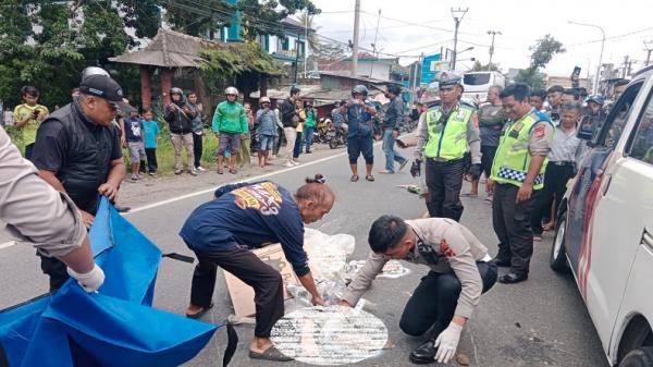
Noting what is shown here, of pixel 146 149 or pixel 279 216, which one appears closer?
pixel 279 216

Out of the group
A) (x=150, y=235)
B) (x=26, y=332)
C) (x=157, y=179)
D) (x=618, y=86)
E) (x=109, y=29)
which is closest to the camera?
(x=26, y=332)

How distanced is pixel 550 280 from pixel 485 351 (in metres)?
1.57

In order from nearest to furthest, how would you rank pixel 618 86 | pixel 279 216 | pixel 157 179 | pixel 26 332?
1. pixel 26 332
2. pixel 279 216
3. pixel 618 86
4. pixel 157 179

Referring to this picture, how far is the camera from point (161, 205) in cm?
641

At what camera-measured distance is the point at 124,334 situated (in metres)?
1.65

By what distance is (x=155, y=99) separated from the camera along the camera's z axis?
16.4m

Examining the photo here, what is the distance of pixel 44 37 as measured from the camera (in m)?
15.9

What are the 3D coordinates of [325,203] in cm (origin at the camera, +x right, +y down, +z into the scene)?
(0, 11, 271)

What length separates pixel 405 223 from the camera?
2.67 m

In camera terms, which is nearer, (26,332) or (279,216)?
(26,332)

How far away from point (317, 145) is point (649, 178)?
47.7ft

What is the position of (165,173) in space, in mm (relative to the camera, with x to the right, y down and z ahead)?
(-3000, -183, 8914)

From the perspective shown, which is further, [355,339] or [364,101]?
[364,101]

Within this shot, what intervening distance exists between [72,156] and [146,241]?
652 mm

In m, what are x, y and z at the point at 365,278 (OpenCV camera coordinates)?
(0.24, 0.58, 2.91)

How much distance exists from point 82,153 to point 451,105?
3484 mm

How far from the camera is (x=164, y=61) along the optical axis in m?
12.9

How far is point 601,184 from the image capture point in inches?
114

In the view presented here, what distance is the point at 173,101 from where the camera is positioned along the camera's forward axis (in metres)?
8.77

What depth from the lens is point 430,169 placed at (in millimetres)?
4871

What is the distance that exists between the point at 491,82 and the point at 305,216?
25.9 meters

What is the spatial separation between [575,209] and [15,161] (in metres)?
3.57
